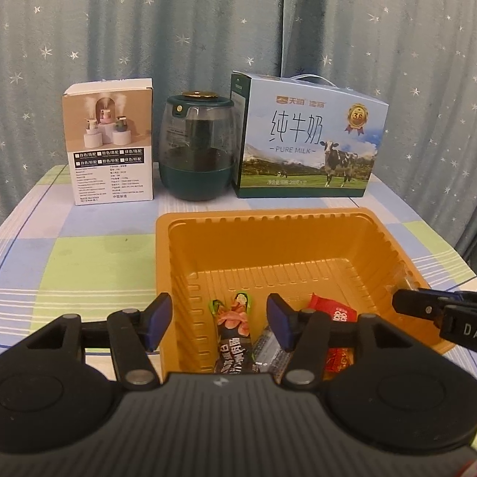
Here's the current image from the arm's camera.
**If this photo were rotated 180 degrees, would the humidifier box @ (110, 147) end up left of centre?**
no

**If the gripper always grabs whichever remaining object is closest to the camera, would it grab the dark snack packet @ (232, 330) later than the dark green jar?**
no

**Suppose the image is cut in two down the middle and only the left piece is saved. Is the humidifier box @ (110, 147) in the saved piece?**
yes

